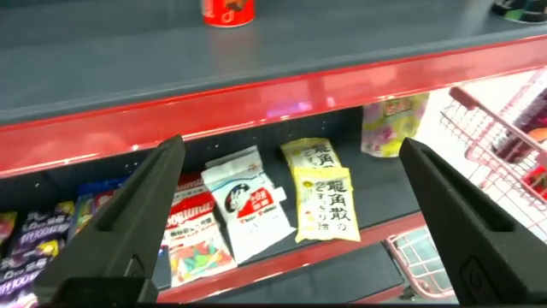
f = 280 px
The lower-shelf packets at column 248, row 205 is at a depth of 602 mm.
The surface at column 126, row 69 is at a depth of 271 mm.
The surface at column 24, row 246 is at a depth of 572 mm.
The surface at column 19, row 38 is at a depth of 335 mm.
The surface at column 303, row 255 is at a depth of 584 mm.
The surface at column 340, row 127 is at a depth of 784 mm.
